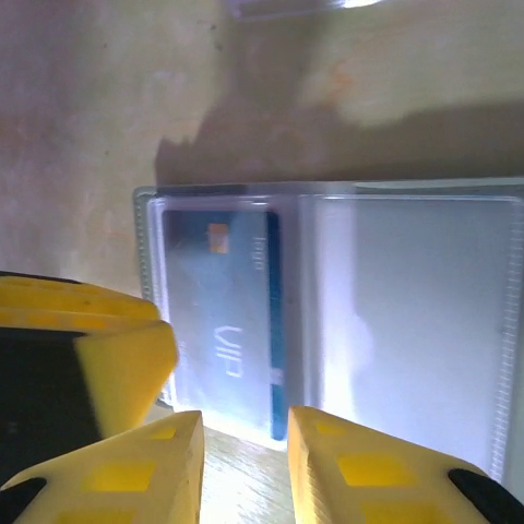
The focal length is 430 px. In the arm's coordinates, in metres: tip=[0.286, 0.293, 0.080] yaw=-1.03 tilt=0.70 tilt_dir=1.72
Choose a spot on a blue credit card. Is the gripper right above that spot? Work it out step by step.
Blue credit card: pixel (217, 316)
Spot straight below the gripper: (353, 346)
Gap right in the picture ~ -0.053 m
Gap up in the picture ~ 0.003 m
Picture right, in the arm's axes = (cos(yaw), sin(yaw)) = (cos(-1.03), sin(-1.03)) = (0.515, -0.857)
Picture up, in the arm's axes = (-sin(yaw), cos(yaw)) = (0.857, 0.515)
Move = gap right * picture right + gap up * picture up = -0.053 * (0.515, -0.857) + 0.003 * (0.857, 0.515) = (-0.025, 0.047) m
New position = tip + move = (0.286, 0.293) + (-0.025, 0.047) = (0.261, 0.340) m
Length of the move = sqrt((-0.025)**2 + 0.047**2) = 0.053 m
Lined up (within 0.02 m)? 0.053 >= 0.02, so no
